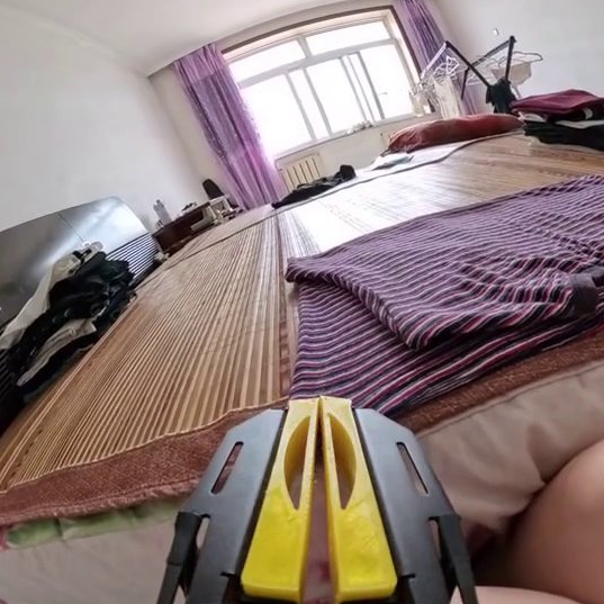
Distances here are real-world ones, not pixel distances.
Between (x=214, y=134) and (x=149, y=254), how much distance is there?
8.066 ft

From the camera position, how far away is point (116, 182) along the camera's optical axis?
7.405ft

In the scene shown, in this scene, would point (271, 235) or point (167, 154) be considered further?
point (167, 154)

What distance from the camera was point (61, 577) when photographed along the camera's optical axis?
0.599 feet

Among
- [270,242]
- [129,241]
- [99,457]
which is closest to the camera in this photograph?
[99,457]

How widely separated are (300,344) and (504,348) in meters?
0.17

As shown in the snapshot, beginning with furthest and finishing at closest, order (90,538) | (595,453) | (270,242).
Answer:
(270,242) → (90,538) → (595,453)

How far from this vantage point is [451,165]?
0.96 metres

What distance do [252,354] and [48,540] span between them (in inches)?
11.70

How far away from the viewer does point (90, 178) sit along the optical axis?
1960 millimetres

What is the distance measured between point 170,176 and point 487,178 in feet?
10.93

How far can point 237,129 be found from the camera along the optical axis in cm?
375.4

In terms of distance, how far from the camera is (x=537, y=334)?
0.599ft

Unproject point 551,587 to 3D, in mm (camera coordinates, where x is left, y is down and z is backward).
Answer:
(-126, 126, -78)

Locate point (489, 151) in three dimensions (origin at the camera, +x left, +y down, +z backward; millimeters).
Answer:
(-601, -547, -927)

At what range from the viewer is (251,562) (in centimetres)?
5.2

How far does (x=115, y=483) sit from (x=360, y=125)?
4.49 m

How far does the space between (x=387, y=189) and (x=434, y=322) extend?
0.79 m

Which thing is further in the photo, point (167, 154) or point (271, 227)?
point (167, 154)

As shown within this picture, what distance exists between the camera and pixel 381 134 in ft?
12.54

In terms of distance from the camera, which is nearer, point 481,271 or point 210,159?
point 481,271

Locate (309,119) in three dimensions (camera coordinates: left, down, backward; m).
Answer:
(-0.080, -2.396, -3.929)

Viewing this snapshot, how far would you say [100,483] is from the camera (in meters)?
0.22
